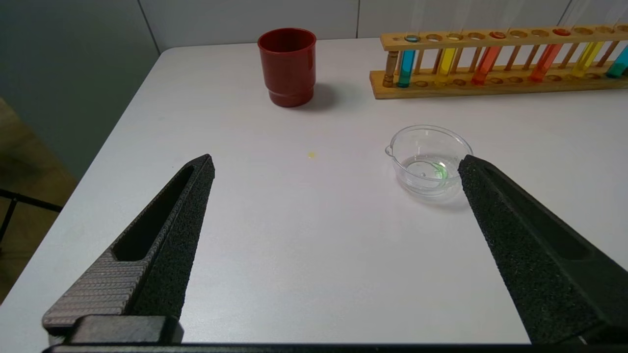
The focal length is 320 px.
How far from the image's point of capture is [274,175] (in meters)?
0.386

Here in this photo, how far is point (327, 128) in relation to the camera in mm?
441

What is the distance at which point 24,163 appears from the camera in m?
1.601

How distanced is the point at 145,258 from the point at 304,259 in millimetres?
245

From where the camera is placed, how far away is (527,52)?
56.4 centimetres

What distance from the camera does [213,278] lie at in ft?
0.987

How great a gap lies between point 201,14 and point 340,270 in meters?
0.554

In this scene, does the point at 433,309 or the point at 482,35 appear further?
the point at 482,35

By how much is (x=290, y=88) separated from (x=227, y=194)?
182mm

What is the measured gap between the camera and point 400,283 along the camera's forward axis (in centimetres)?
29.1

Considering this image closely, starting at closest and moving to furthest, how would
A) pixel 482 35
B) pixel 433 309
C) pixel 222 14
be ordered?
1. pixel 433 309
2. pixel 482 35
3. pixel 222 14

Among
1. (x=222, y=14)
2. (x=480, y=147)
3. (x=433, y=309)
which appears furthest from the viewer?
(x=222, y=14)

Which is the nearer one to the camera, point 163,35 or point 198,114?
point 198,114

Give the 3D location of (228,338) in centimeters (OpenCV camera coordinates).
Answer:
(-6.9, 13.8, 26.5)

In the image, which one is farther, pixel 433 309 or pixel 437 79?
pixel 437 79

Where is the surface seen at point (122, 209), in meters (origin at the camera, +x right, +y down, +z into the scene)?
(-0.215, 0.041, 0.360)

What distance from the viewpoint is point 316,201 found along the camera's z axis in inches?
14.05

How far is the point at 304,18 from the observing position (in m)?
0.612

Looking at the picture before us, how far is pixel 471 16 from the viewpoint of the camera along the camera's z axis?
0.617 m

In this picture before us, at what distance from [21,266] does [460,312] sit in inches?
61.58

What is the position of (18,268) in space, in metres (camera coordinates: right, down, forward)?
(-1.112, 0.361, 1.193)

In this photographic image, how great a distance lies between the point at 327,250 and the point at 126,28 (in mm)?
611

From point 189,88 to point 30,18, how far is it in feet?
1.268
